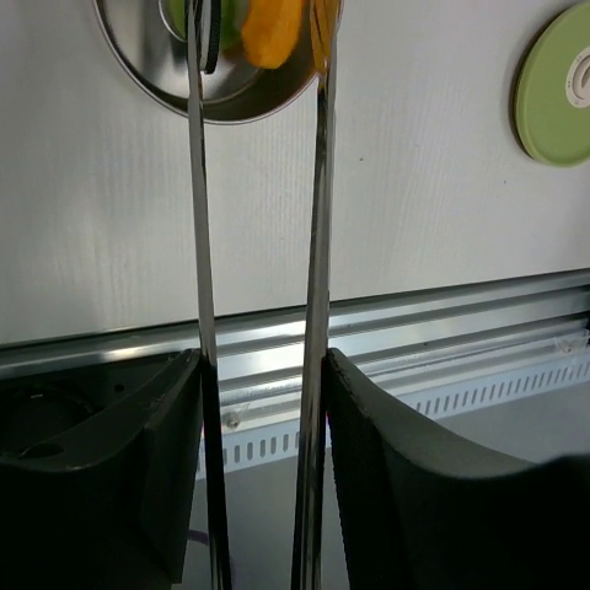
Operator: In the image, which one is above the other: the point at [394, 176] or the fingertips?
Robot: the point at [394, 176]
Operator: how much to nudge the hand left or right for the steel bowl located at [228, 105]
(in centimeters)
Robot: 2.0 cm left
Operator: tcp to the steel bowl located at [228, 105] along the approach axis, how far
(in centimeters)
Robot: approximately 17.3 cm
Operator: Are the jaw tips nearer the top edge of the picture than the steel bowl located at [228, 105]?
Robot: no
